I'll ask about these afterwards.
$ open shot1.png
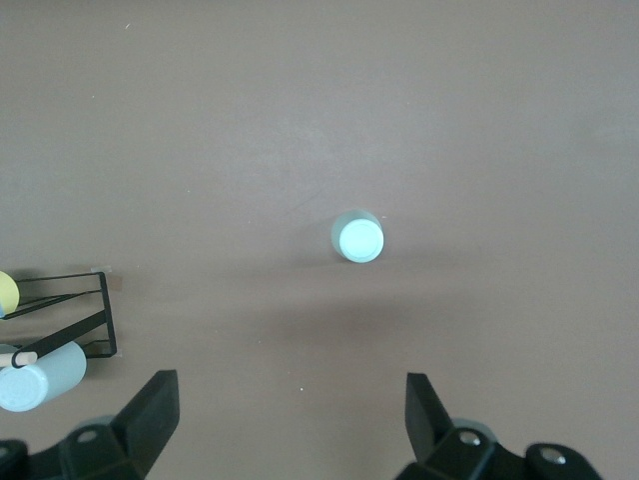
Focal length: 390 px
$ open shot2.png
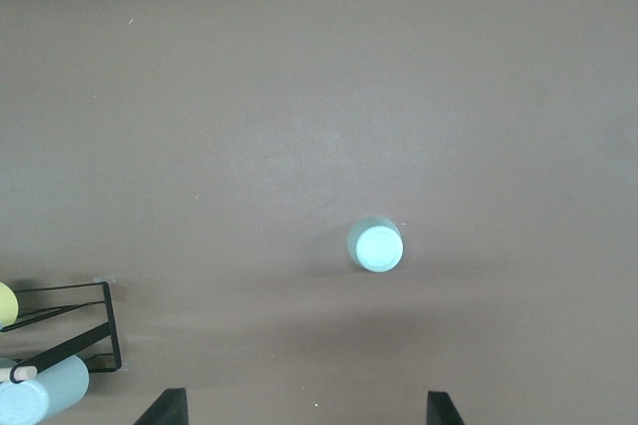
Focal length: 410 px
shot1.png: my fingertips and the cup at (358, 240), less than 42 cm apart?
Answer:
yes
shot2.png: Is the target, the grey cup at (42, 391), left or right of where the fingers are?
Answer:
Confirmed: left.
